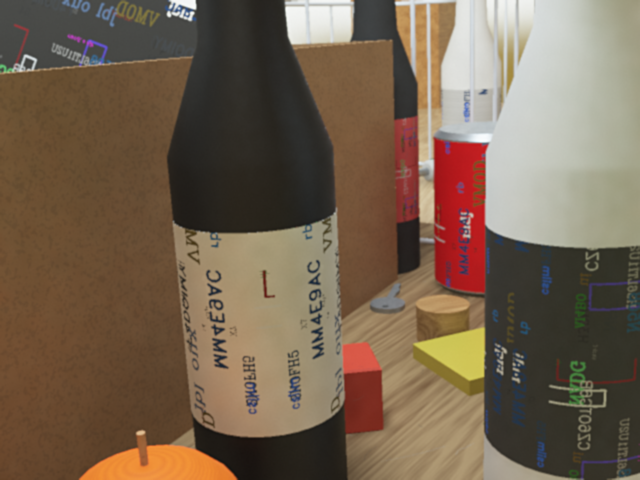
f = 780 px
Prompt: How much farther off is the key seen at (389, 302) than the cylinder seen at (441, 316)? Measure in inches. Just the number.
Response: 2.9

Prompt: What distance is the spot at (3, 403) from the camera at? Measure in inches. Just the number.
Response: 10.8

Prompt: Give an estimate of the distance between the cylinder seen at (441, 316) and the key seen at (389, 302). Measure in inches. Just the number.
Response: 3.0

Prompt: What's the depth to the spot at (112, 95)? Measure in inches. Just the number.
Response: 12.1

Prompt: How far from the camera would you say the spot at (14, 404) is? Measure in inches. Just the number.
Response: 10.9

Prompt: am i right that the spot at (348, 149) is further from camera than the spot at (519, 451)
Reply YES or NO.
Response: YES

Prompt: How far does the camera sit from the spot at (558, 459)? Measure in inches. Just the number.
Response: 9.6

Prompt: depth from camera for the spot at (186, 201)
Measure in inches. Just the number.
Response: 10.5

